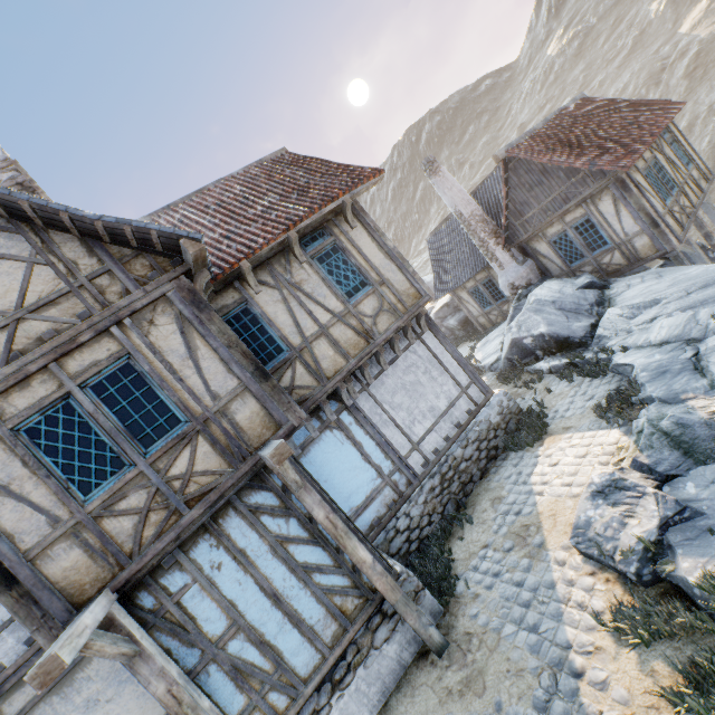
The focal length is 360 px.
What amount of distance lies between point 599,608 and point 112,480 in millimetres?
6427

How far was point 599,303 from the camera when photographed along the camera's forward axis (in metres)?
11.0

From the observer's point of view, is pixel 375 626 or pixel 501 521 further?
pixel 501 521

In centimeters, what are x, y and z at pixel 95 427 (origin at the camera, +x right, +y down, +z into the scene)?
(-355, 95, 484)

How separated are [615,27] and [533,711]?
88.0m

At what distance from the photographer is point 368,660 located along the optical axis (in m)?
5.46

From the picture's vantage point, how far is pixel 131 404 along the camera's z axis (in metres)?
5.04

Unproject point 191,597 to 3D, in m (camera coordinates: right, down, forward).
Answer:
(-2.29, 3.31, 4.94)

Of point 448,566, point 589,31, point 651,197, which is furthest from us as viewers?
point 589,31

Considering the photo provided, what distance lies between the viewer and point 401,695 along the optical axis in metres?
5.30

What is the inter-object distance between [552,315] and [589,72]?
234ft

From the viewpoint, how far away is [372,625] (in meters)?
5.61

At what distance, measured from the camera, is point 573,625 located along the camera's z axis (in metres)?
4.45

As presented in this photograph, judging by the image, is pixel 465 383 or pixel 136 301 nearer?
pixel 136 301

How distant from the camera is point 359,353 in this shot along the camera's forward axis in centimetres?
767

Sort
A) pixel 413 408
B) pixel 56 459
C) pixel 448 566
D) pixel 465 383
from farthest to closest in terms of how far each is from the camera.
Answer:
pixel 465 383 > pixel 413 408 > pixel 448 566 > pixel 56 459

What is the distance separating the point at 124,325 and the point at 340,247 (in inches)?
182

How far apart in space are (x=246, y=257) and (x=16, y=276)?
10.9 feet

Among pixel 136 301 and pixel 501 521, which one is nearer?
pixel 136 301

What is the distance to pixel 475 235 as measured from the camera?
48.6ft

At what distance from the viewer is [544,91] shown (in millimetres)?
68312

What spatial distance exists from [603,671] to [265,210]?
925 cm

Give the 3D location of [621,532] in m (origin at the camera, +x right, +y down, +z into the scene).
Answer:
(3.40, 2.25, 4.59)
